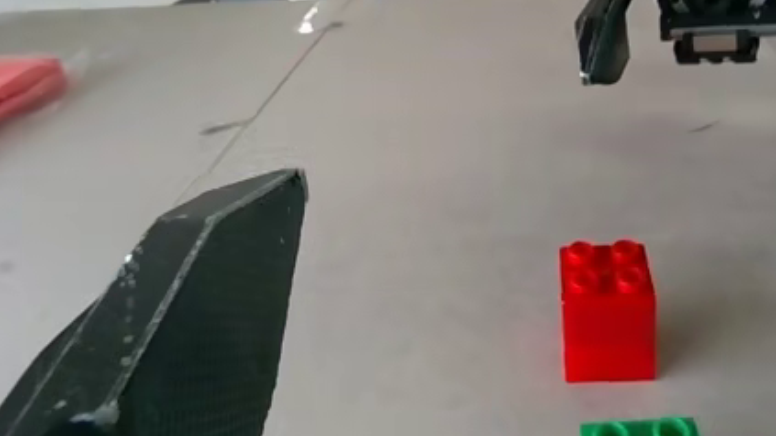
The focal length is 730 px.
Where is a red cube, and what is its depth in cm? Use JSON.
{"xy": [608, 288], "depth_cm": 24.0}
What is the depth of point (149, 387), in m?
0.061
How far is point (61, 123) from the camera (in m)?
0.490
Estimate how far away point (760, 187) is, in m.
0.344
